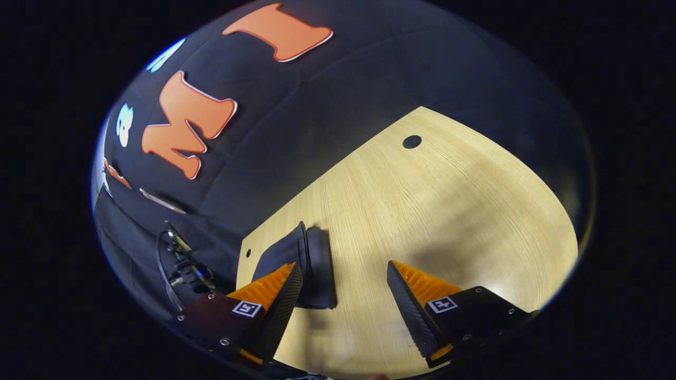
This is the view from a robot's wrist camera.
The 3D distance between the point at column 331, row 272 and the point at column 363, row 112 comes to 48cm.
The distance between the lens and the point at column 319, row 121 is 42cm.
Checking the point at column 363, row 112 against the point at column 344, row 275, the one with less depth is the point at column 344, row 275.
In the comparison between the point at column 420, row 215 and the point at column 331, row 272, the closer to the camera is the point at column 420, row 215.
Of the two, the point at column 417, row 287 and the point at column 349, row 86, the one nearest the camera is the point at column 417, row 287.
